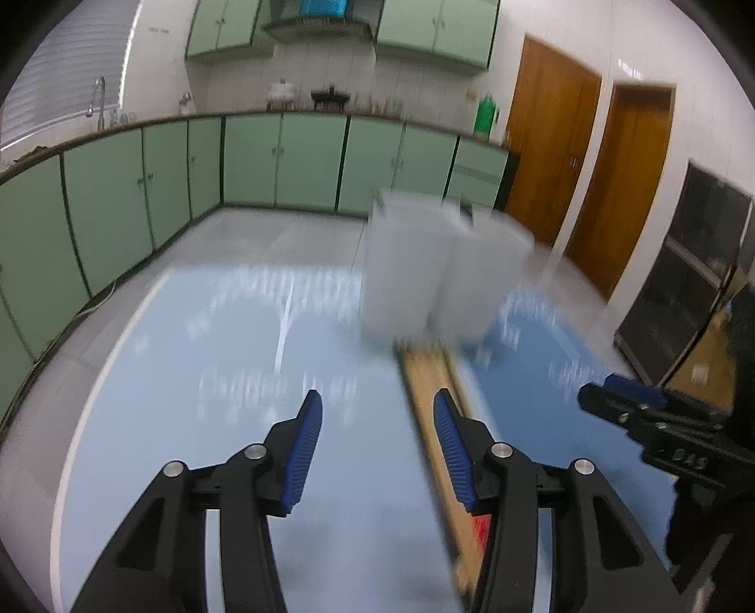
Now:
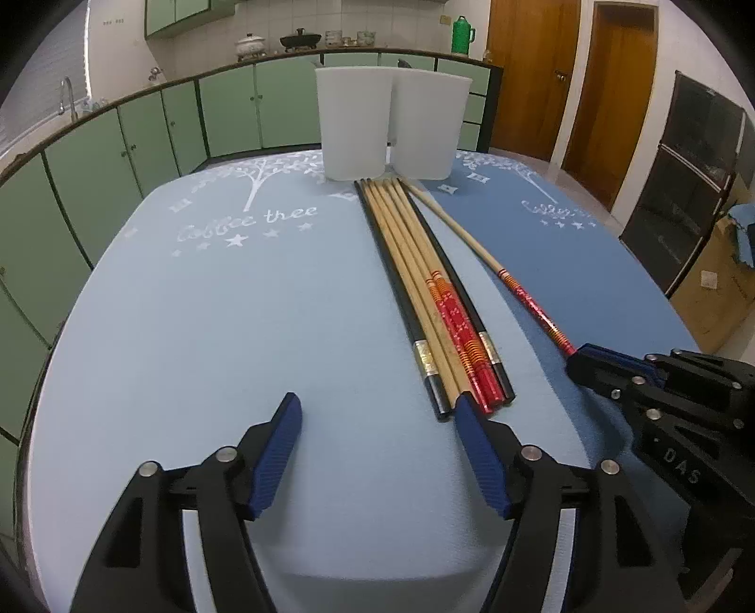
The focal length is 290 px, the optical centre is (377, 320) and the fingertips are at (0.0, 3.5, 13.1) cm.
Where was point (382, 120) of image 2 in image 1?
[434, 281]
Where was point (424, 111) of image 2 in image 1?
[478, 277]
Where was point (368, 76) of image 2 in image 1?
[432, 236]
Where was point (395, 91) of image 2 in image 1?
[452, 254]
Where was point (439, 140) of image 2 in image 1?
[485, 306]
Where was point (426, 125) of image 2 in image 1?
[476, 291]
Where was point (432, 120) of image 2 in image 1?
[484, 286]
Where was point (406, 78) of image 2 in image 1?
[465, 240]
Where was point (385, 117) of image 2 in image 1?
[437, 278]
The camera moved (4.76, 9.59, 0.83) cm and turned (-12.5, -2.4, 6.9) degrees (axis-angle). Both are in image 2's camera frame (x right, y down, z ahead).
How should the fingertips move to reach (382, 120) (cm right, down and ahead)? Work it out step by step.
Same point in image 1: (434, 281)
Lens distortion: too large to triangulate
Depth ≈ 22.8 cm
Right of the camera ≈ 0.5 cm
Down from the camera ≈ -19.0 cm
From the fingertips = (right, down, depth) − fingertips = (0.5, -19.0, 22.8) − (0.0, 3.5, 13.1) = (0.5, -22.5, 9.7) cm
Between the fingers? no
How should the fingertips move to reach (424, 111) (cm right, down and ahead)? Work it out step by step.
Same point in image 1: (478, 277)
Lens distortion: too large to triangulate
Depth ≈ 22.0 cm
Right of the camera ≈ 4.5 cm
Down from the camera ≈ -19.9 cm
From the fingertips = (right, down, depth) − fingertips = (4.5, -19.9, 22.0) − (0.0, 3.5, 13.1) = (4.5, -23.4, 8.9) cm
Between the fingers? no
